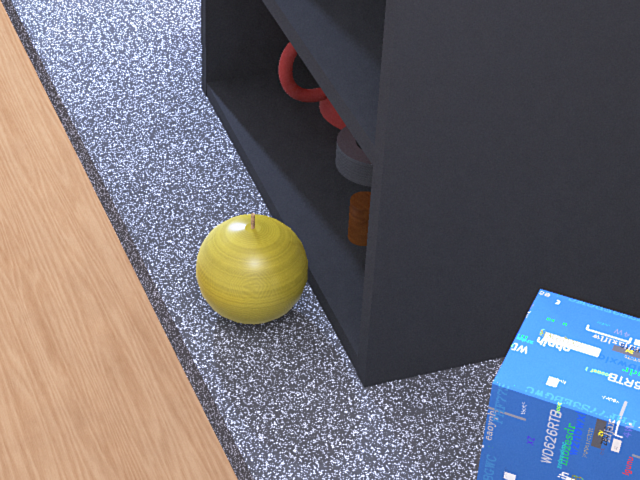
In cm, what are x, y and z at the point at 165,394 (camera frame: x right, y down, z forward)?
(-22.9, 22.9, 204.8)

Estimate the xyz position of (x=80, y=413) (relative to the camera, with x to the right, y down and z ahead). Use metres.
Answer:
(-0.349, 0.253, 2.009)

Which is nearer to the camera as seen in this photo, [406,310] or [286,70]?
[406,310]

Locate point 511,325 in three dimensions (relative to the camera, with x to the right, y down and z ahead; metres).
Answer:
(0.116, 0.052, 0.835)

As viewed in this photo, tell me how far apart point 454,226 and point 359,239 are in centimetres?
14.8

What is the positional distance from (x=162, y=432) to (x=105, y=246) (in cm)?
45.2

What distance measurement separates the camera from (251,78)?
107.7 cm

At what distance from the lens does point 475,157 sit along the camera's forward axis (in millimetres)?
745

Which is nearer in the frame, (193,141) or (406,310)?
(406,310)

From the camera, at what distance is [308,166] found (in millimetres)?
984

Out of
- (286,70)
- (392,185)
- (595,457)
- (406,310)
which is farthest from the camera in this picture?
(286,70)

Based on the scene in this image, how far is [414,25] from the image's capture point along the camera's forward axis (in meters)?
0.680

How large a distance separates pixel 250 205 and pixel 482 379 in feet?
0.738

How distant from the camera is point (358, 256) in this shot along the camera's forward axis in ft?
2.963

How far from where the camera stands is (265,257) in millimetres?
825

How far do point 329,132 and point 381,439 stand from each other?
0.303 m

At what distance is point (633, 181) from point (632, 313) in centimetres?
10.7

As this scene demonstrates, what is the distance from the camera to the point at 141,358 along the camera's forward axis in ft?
6.917

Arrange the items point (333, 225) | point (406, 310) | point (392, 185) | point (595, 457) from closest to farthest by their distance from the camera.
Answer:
point (595, 457)
point (392, 185)
point (406, 310)
point (333, 225)

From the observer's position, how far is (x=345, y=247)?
91.0cm

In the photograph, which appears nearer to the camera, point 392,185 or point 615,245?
point 392,185

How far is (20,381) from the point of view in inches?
80.99

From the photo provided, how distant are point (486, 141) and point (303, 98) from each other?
11.67 inches
